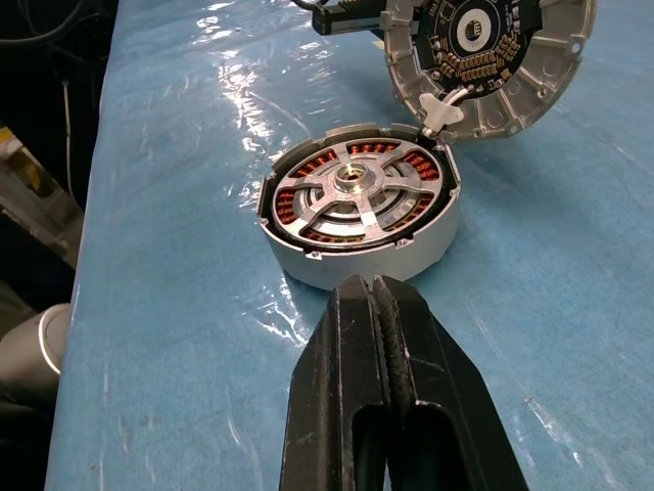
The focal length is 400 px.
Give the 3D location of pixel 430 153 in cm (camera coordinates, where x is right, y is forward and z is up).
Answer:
(5.2, 19.2, 4.6)

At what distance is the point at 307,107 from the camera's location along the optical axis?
312mm

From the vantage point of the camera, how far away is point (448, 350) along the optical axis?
0.07 metres

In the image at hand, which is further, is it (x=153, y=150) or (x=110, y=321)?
(x=153, y=150)

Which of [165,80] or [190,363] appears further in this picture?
[165,80]

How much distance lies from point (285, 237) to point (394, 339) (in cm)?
10.9

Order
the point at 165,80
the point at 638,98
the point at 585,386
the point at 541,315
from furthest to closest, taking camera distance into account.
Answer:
the point at 165,80
the point at 638,98
the point at 541,315
the point at 585,386

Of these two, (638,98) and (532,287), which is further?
(638,98)

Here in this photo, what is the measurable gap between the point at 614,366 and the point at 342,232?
0.11m

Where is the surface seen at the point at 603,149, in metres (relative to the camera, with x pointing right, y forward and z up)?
(0.149, 0.210, 0.053)

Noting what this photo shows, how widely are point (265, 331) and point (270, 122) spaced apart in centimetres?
18.8

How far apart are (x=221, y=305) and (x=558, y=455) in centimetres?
14.2

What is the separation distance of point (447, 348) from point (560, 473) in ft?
0.27

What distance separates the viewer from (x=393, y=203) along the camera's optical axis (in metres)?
0.18

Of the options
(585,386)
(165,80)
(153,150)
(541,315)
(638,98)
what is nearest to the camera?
(585,386)

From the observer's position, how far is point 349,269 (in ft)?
0.53

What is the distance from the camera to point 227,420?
0.15 m

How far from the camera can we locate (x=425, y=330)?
73 millimetres

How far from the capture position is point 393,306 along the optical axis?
79 millimetres

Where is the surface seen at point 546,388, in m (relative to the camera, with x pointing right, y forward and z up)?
(0.076, 0.136, -0.047)

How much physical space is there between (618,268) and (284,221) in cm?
14.0

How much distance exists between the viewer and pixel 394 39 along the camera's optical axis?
200 mm

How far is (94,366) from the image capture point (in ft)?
0.60
